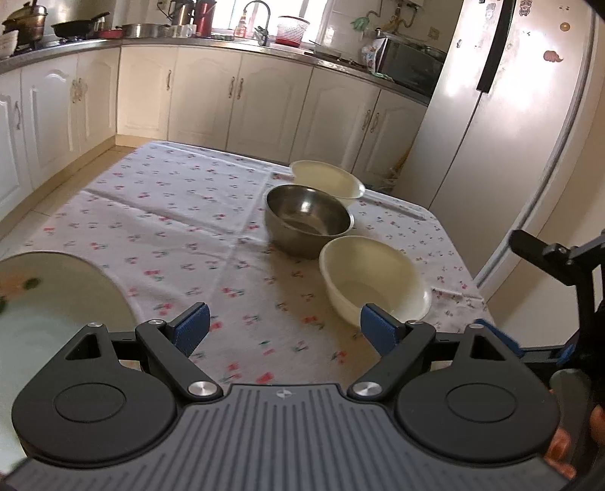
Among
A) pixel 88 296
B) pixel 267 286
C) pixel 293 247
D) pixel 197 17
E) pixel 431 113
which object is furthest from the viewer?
pixel 197 17

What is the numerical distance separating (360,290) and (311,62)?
4.373 feet

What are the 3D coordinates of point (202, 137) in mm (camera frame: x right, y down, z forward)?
(-492, -623, 1442)

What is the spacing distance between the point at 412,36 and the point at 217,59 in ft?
4.258

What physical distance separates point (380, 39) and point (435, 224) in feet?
4.791

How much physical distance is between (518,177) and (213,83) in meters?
1.383

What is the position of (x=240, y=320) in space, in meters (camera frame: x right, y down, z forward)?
(-0.037, 0.052, 0.202)

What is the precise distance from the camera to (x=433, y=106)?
3.079 feet

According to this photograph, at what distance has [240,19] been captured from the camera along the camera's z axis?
140.1 cm

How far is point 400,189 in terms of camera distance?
1.156 m

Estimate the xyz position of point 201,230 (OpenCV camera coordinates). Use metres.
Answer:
(-0.090, -0.019, 0.274)

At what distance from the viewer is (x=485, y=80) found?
1.933 ft

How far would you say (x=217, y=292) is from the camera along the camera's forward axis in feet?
0.715

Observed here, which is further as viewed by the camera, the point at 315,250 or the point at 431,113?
the point at 431,113

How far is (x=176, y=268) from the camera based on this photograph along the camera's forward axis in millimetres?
226

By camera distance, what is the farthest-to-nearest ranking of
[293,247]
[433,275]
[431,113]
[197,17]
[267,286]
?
[197,17] > [431,113] > [433,275] > [293,247] > [267,286]

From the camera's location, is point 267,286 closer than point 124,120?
Yes

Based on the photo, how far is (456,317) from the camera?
10.63 inches

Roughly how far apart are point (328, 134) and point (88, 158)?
1332mm

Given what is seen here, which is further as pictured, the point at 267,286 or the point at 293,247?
the point at 293,247

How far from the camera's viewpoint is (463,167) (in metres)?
0.709

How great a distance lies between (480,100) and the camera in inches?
24.71

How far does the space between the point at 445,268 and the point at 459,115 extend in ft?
2.318
